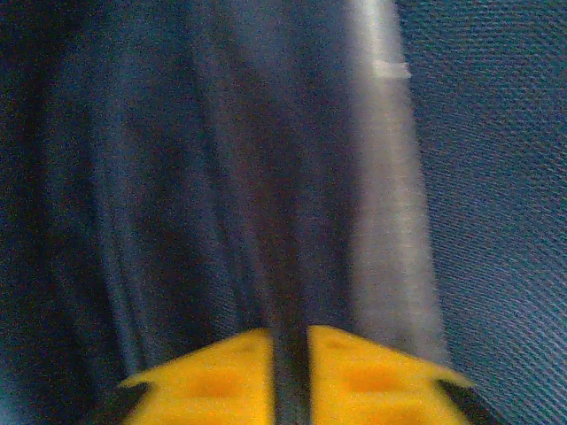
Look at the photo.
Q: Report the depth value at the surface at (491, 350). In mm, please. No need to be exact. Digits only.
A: 90
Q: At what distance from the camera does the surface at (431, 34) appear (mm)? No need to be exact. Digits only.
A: 85
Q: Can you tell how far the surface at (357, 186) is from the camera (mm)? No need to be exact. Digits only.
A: 87
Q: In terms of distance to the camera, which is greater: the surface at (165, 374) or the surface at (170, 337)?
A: surface at (170, 337)
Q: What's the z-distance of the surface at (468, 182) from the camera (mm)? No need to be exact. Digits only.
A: 87
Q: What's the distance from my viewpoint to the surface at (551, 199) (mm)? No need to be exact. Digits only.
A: 84
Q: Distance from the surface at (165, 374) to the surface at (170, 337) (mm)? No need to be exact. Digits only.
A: 34
